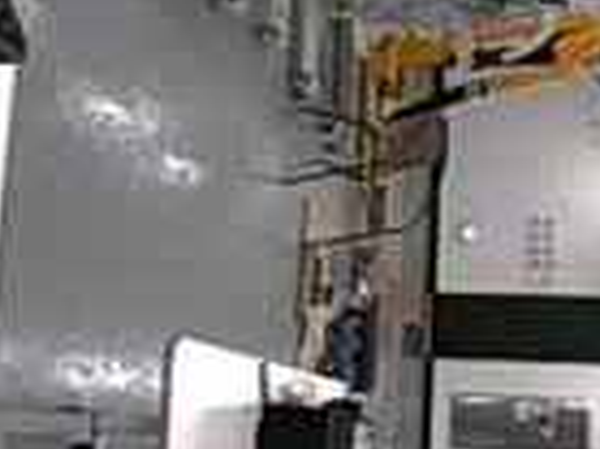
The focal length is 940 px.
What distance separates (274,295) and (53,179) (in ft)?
6.239

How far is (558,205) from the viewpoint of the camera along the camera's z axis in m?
8.789

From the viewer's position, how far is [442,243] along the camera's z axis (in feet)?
29.428

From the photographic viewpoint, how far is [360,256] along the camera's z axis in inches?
227.15

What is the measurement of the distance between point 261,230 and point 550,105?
565.4 cm

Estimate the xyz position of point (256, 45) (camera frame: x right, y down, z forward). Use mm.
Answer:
(-176, -757, 4058)

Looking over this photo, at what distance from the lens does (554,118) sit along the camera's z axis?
350.39 inches

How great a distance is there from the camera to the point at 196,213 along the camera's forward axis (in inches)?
130.49

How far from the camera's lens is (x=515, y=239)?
29.007 ft

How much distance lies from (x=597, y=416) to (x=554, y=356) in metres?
0.686

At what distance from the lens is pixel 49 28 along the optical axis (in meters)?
2.410

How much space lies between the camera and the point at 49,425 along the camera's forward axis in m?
1.351

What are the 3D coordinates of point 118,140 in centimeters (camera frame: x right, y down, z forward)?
(-52.0, -24.0, 276.5)

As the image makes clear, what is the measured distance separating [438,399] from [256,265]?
5256 millimetres

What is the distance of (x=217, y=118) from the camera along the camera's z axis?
356.8cm

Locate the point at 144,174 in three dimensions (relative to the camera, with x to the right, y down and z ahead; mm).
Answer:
(-473, -149, 2933)
